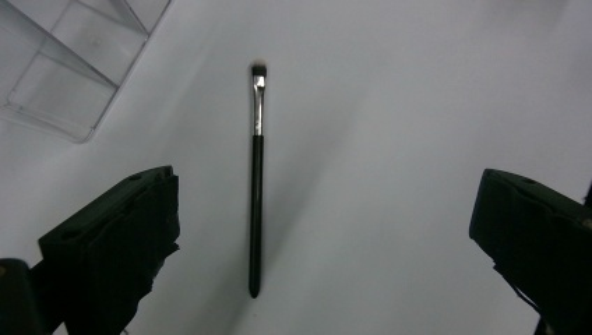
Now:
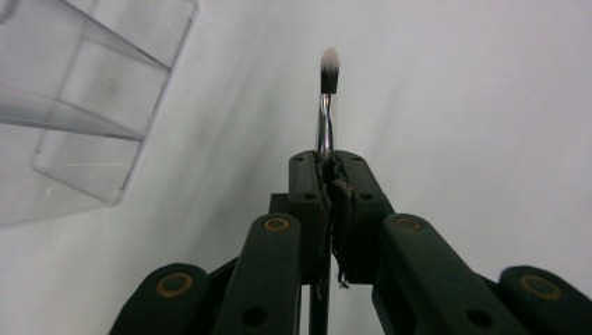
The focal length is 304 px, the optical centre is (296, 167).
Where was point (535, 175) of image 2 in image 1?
[421, 135]
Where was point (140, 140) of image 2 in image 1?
[116, 87]
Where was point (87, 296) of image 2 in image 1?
[45, 223]
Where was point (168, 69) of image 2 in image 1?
[147, 34]
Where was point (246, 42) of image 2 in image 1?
[213, 22]
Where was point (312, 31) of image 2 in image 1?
[264, 20]
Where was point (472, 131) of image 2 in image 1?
[378, 101]
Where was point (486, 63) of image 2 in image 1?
[387, 55]
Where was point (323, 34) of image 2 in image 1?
[273, 23]
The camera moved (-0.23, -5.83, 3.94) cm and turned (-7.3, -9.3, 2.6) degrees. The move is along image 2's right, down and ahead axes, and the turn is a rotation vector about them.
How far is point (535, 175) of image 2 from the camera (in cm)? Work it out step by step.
Match in image 1: (421, 135)
Lens distortion: small
With the camera's turn undone = (421, 135) rotated by (7.3, 9.3, -2.6) degrees = (485, 83)
Parallax in y = 83 − 175 = -92 px
Pixels from centre = 83 − 167 = -84 px
Depth = (focal length × move down − pixels from centre × move ahead) ÷ parallax = (304 × (-5.83) − (-84) × 3.94) ÷ (-92) = (-1772.32 − (-330.96)) ÷ (-92) = -1441.36 ÷ (-92) = 15.7 cm
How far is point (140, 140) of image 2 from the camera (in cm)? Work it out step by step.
Match in image 1: (116, 87)
Lens distortion: small
With the camera's turn undone = (116, 87) rotated by (7.3, 9.3, -2.6) degrees = (168, 59)
Parallax in y = 59 − 140 = -81 px
Pixels from centre = 59 − 167 = -108 px
Depth = (focal length × move down − pixels from centre × move ahead) ÷ parallax = (304 × (-5.83) − (-108) × 3.94) ÷ (-81) = (-1772.32 − (-425.52)) ÷ (-81) = -1346.8 ÷ (-81) = 16.6 cm
